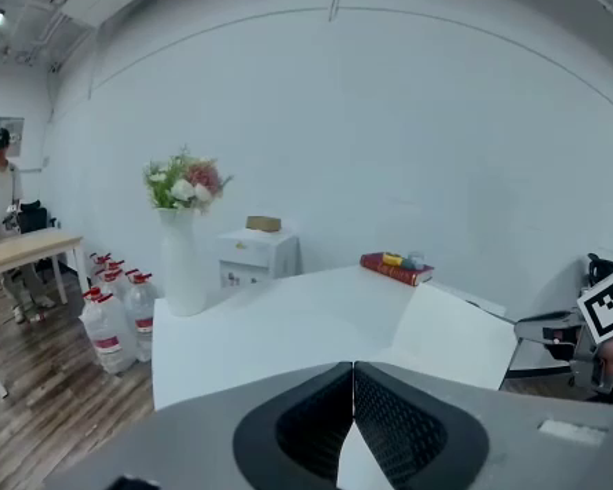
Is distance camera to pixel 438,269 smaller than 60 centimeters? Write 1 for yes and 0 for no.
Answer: 0
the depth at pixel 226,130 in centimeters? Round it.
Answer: about 115 centimeters
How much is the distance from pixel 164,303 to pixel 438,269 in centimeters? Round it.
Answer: about 115 centimeters
